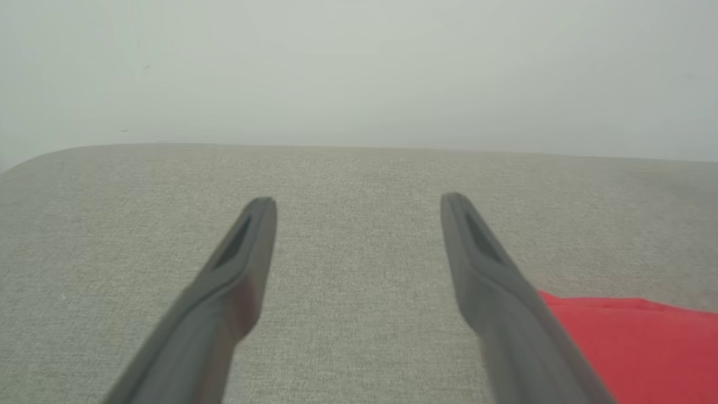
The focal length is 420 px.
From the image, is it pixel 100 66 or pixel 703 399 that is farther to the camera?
pixel 100 66

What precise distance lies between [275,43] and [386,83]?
0.584 ft

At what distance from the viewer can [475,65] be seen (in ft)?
2.072

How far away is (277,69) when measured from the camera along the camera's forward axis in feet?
2.103

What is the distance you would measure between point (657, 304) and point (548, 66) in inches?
18.37

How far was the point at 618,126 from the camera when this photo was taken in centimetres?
68.7

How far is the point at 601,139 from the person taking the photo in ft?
2.296

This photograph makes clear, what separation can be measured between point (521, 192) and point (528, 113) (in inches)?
12.44

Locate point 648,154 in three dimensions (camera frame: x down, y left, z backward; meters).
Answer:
(-0.086, -0.523, -0.717)

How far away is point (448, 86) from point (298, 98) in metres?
0.242

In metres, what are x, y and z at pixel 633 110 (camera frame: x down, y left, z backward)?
(-0.155, -0.467, -0.670)

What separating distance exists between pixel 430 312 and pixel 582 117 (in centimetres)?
55.8

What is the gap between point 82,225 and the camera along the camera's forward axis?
14.37 inches

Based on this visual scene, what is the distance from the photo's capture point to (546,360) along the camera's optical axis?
0.063 m

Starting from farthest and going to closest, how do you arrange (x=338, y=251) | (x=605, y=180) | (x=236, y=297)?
(x=605, y=180) > (x=338, y=251) > (x=236, y=297)

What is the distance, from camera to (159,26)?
0.610m

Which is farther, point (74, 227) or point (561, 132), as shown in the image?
point (561, 132)

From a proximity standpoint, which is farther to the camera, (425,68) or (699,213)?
(425,68)

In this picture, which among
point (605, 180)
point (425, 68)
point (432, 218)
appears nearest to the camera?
point (432, 218)

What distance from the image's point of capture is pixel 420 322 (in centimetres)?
27.9

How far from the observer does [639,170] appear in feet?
1.572

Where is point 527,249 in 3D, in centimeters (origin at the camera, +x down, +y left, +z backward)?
(3.9, -13.9, -33.8)

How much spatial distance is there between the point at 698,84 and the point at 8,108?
1.151 m
